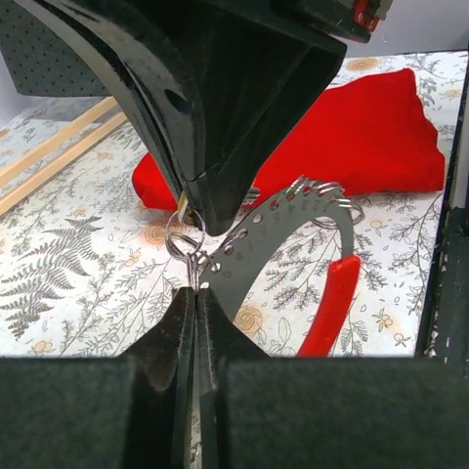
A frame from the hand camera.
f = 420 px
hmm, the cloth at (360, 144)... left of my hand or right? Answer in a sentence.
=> To grasp the cloth at (360, 144), the jaws have to slide right.
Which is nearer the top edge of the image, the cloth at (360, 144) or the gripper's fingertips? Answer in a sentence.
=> The cloth at (360, 144) is nearer the top of the image than the gripper's fingertips.
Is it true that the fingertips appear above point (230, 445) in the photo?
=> Yes.
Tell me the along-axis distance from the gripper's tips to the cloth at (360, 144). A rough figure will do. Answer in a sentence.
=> Moving straight along its axis, the tool tip reaches the level of the cloth at (360, 144) after 8 inches.
